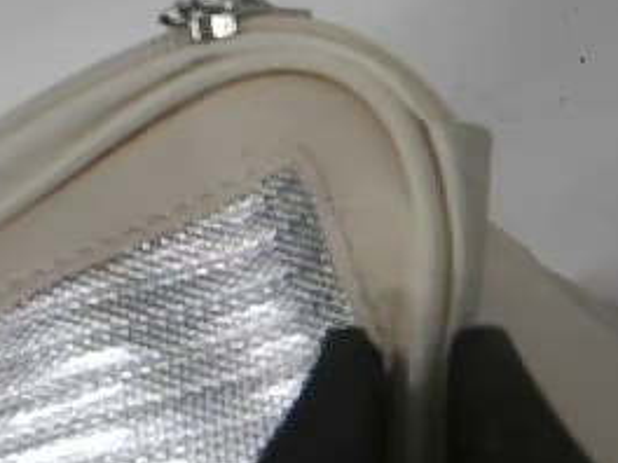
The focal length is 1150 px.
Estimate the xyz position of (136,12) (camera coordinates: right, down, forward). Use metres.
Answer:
(-0.058, -0.074, 0.395)

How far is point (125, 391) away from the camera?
5.44 inches

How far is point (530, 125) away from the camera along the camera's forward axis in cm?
30.7

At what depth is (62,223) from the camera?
0.14 metres

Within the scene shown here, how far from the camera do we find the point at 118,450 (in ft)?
0.45

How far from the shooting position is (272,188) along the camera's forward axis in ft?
0.43

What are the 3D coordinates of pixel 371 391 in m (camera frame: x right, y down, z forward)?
(0.006, 0.014, 0.104)

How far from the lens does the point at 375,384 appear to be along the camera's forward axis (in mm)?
106

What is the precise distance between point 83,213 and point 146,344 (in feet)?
0.06

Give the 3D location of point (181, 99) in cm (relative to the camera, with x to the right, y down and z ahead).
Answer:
(-1.5, -1.6, 14.0)

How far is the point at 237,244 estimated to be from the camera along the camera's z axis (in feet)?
0.44

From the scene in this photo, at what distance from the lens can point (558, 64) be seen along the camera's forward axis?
0.31 meters

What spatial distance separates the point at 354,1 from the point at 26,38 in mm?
134

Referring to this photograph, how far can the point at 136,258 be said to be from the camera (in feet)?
0.46
